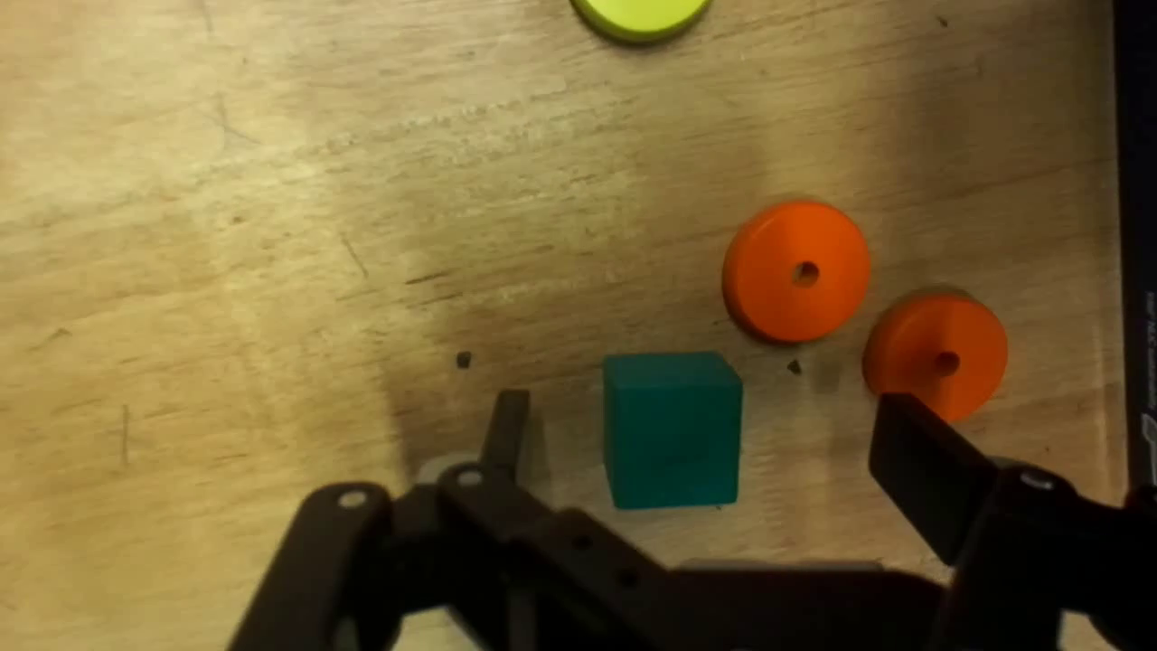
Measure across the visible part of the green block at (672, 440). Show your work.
True size: about 3.8 cm
Endpoints: (672, 354), (672, 505)
Size in the image = 505 - 354 = 151 px
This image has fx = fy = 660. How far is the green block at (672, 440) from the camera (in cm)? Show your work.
Depth = focal length * true size / size in the image = 660 * 3.8 / 151 = 16.6 cm
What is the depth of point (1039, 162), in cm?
17.7
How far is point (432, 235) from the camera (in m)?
0.168
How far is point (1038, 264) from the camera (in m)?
0.184
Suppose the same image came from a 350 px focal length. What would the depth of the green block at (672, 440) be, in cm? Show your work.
Depth = focal length * true size / size in the image = 350 * 3.8 / 151 = 8.8 cm
